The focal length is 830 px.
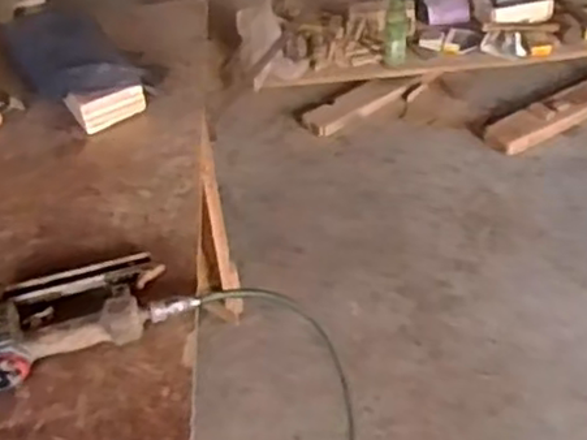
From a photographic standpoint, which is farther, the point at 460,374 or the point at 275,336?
the point at 275,336

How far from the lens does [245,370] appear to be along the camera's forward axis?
191.4 centimetres

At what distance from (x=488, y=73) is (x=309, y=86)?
54.0cm

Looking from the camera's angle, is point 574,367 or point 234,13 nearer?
point 574,367

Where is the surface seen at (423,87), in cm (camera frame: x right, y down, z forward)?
(40.2, -40.8, 256.6)

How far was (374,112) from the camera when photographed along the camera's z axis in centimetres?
254.3

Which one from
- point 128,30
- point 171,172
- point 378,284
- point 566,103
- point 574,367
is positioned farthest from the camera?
point 566,103

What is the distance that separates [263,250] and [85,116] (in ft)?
3.066

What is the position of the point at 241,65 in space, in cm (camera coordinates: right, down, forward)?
(-15.6, -46.2, 248.9)

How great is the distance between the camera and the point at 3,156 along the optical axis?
1300 millimetres

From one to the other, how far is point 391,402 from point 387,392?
0.102 feet

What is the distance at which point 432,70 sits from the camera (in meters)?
2.485

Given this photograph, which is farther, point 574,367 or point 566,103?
point 566,103

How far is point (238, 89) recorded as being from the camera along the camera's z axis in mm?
2490

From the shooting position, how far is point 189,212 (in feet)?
3.796

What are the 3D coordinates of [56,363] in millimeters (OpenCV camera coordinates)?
(-278, 169, 974)

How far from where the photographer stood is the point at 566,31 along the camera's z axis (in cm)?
245.8

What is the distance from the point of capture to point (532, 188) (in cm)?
224.0

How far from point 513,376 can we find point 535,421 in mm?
122

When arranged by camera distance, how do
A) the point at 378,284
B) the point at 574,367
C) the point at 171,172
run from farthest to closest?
the point at 378,284 > the point at 574,367 > the point at 171,172

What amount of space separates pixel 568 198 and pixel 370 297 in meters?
0.621

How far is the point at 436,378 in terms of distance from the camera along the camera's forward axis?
6.036 feet

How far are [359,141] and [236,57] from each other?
17.55 inches
